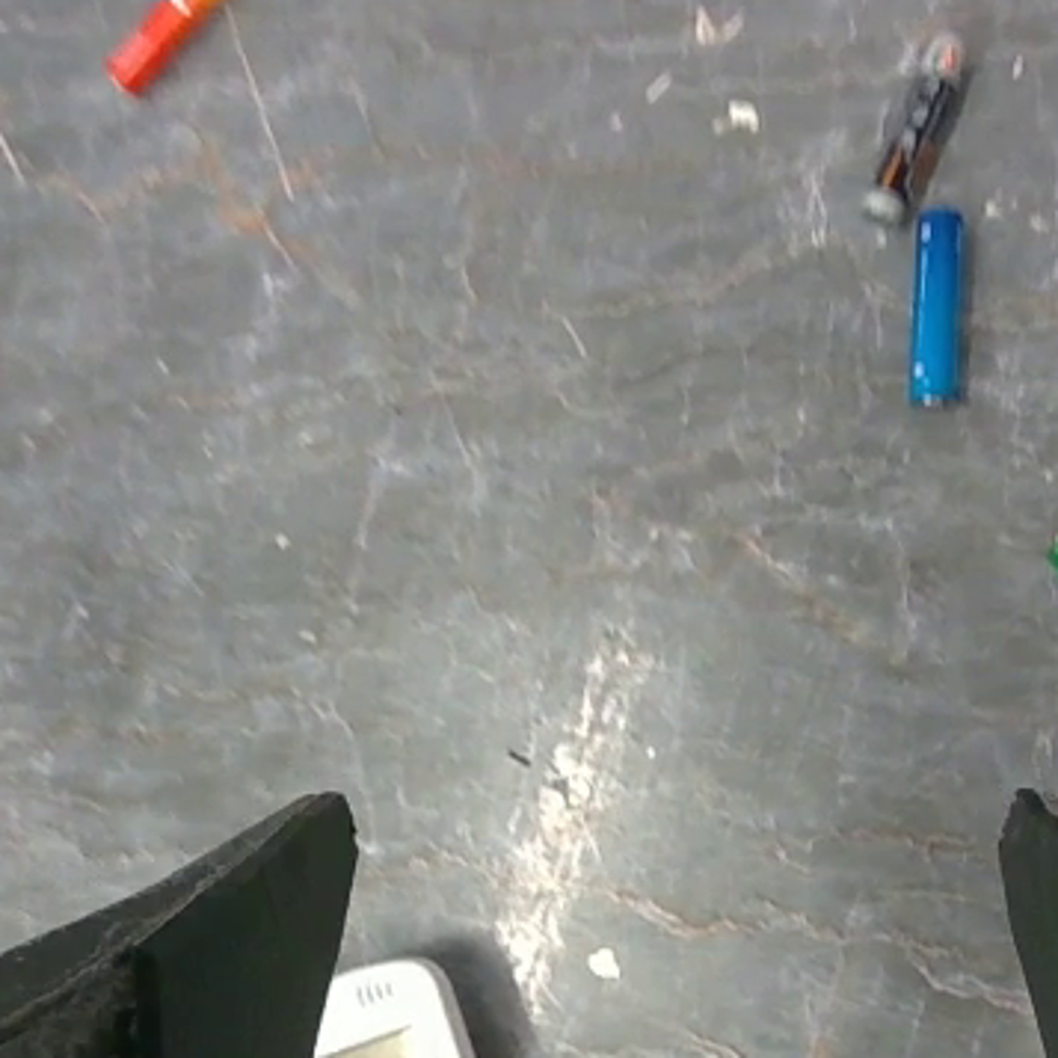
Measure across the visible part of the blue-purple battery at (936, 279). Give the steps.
Physical span ≈ 4.3 cm
Edge pixels: (936, 208), (936, 404)
Apparent span = 404 - 208 = 196 px
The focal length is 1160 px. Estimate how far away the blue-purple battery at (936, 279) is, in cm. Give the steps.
Depth = focal length × physical span / apparent span = 1160 × 4.3 / 196 = 25.4 cm
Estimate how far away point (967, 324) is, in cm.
25.8
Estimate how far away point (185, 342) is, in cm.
31.1
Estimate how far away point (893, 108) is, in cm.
26.6
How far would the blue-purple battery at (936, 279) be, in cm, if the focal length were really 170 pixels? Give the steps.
Depth = focal length × physical span / apparent span = 170 × 4.3 / 196 = 3.7 cm
